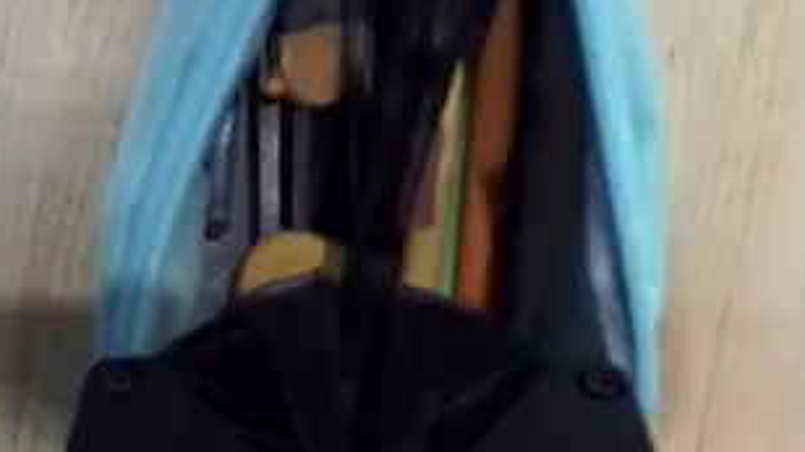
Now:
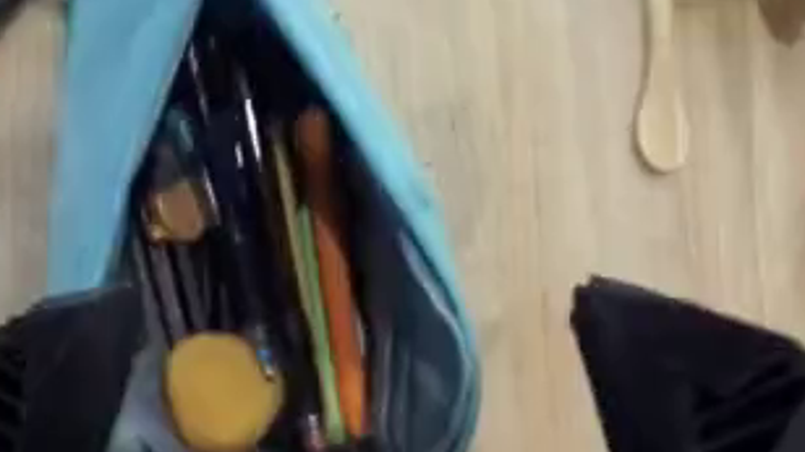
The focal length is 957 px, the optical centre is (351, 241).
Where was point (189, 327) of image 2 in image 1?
[284, 218]
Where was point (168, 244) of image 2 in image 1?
[284, 103]
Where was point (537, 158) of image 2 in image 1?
[766, 122]
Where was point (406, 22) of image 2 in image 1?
out of view
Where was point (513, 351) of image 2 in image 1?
[672, 360]
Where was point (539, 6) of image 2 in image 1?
out of view
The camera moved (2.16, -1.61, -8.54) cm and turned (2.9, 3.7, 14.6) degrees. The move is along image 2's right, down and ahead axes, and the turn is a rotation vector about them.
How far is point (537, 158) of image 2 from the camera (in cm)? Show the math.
In image 1: (766, 122)
Lens distortion: small
Corrected for the turn = (766, 122) rotated by (-2.9, -3.7, -14.6) degrees = (657, 83)
Shift in x = 657 - 537 = 120 px
Pixels from centre = 657 - 351 = 306 px
Depth = (focal length * move right - pixels from centre * move ahead) / shift = (957 * 2.16 - 306 * (-8.54)) / 120 = (2067.12 - (-2613.24)) / 120 = 4680.36 / 120 = 39.0 cm
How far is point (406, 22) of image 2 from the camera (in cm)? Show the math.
In image 1: out of view, so can't triangulate
Depth: about 37.6 cm
